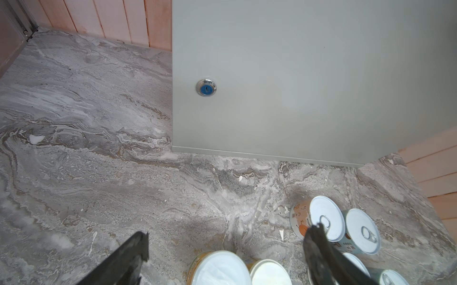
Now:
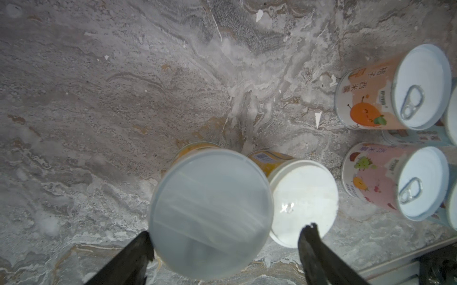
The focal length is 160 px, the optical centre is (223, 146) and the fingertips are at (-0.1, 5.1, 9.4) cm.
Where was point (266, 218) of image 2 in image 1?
out of view
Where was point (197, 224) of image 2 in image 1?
out of view
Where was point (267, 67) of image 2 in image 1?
[246, 203]
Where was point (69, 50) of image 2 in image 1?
[149, 197]
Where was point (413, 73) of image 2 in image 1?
[319, 209]
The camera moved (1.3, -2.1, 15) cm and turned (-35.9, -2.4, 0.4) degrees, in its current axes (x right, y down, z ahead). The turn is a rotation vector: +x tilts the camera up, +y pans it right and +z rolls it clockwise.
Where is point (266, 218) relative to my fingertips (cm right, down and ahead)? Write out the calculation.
In image 1: out of view, so can't triangulate
Depth ≈ 10.3 cm
Right of the camera ≈ 2.8 cm
Down from the camera ≈ 4.3 cm
Offset = (right, down, depth) - fingertips = (2.8, 4.3, 10.3) - (-0.1, 5.1, 9.4) = (2.9, -0.8, 0.9) cm
Is that point where the fingertips would close? maybe
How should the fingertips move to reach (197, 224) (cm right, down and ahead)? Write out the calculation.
In image 1: out of view, so can't triangulate
Depth ≈ 9.0 cm
Right of the camera ≈ -1.5 cm
Down from the camera ≈ 4.1 cm
Offset = (right, down, depth) - fingertips = (-1.5, 4.1, 9.0) - (-0.1, 5.1, 9.4) = (-1.4, -1.0, -0.4) cm
Is that point where the fingertips would close? maybe
